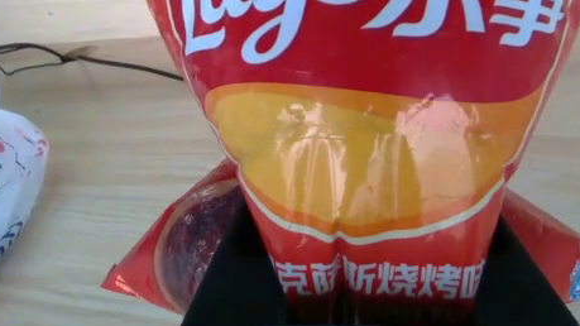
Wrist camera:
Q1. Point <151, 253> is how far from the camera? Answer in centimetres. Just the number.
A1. 10.0

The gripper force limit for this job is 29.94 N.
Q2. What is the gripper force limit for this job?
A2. 29.94 N

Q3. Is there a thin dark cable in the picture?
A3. Yes, a thin dark cable runs across the upper left.

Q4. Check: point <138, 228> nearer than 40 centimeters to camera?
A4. yes

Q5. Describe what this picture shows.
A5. A red and yellow Lay's bag is held up close to the camera by dark gripper fingers, with another red package behind it, a whitish item at the left edge and a thin dark cable on a light wood-look surface.

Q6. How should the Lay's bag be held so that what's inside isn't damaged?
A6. Grip it gently, without squeezing hard.

